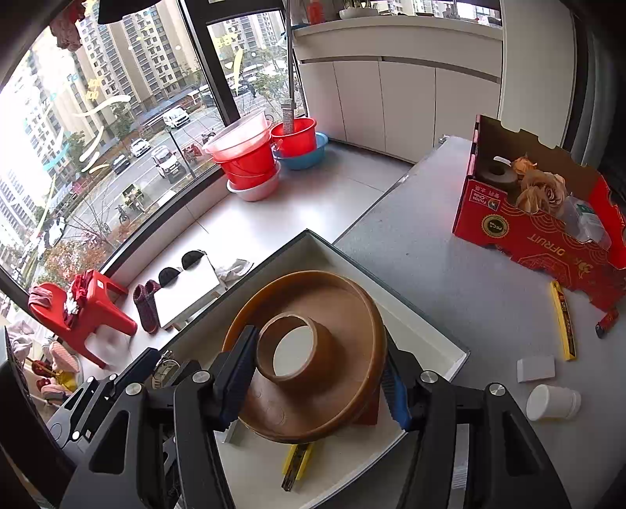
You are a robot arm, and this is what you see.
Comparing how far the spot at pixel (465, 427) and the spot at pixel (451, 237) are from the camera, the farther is the spot at pixel (451, 237).
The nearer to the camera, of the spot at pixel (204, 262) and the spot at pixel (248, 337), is the spot at pixel (248, 337).
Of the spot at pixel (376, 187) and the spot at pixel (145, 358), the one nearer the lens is the spot at pixel (145, 358).
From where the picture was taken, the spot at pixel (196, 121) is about 110.8cm away.
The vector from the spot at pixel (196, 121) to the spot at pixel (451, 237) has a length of 146.8cm.
